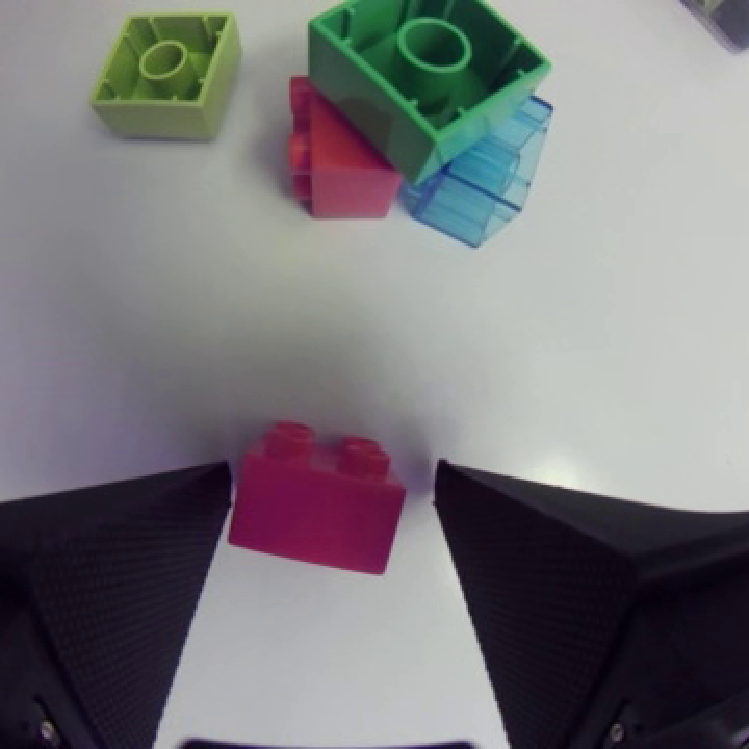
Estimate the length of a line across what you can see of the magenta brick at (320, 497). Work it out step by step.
True size: about 3.2 cm
Endpoints: (236, 479), (400, 514)
Size in pixels = sqrt((400 - 236)^2 + (514 - 479)^2) = 168 px
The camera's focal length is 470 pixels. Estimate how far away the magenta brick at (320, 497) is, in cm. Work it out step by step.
Distance = focal length * true size / size in pixels = 470 * 3.2 / 168 = 9.0 cm
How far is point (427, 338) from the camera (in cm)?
11.9
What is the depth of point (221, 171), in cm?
11.9
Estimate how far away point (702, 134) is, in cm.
12.8
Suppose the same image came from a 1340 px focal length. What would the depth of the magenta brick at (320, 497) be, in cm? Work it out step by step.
Distance = focal length * true size / size in pixels = 1340 * 3.2 / 168 = 25.5 cm
